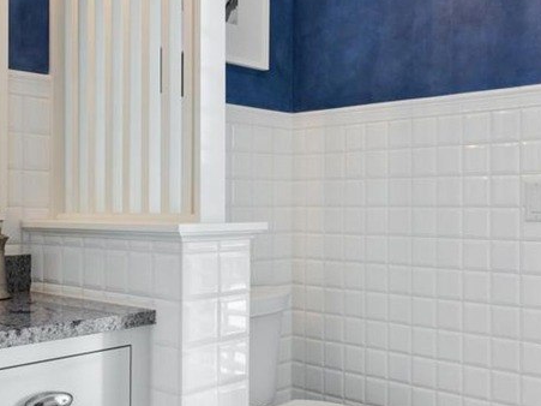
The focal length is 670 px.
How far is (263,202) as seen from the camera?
2506mm

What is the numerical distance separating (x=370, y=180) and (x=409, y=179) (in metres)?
0.17

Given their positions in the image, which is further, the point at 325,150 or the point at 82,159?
the point at 325,150

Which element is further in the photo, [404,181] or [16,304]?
[404,181]

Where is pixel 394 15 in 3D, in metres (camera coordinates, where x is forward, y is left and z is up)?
(2.28, -0.43, 0.65)

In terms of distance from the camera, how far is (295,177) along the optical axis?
261 centimetres

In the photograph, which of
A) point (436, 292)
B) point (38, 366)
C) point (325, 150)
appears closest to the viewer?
point (38, 366)

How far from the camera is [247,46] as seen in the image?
2474 millimetres

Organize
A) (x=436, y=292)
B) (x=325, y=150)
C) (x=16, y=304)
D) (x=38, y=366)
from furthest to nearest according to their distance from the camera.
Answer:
(x=325, y=150) > (x=436, y=292) > (x=16, y=304) > (x=38, y=366)

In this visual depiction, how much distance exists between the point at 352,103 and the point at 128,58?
3.06ft

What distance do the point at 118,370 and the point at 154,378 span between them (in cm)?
8

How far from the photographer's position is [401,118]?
224 cm

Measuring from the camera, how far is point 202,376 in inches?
59.1

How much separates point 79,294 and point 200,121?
572 millimetres

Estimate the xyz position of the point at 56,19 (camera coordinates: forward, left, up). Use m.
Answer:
(2.01, 0.57, 0.51)

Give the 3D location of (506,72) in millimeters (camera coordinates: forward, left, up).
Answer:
(1943, -716, 395)

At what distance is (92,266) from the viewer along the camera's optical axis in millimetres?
1745

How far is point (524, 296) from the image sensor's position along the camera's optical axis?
1.88 meters

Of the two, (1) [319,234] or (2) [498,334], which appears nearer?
(2) [498,334]

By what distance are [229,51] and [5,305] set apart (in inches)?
44.5

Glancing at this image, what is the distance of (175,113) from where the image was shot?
163cm

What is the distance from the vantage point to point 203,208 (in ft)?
5.01

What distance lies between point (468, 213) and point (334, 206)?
1.89 ft
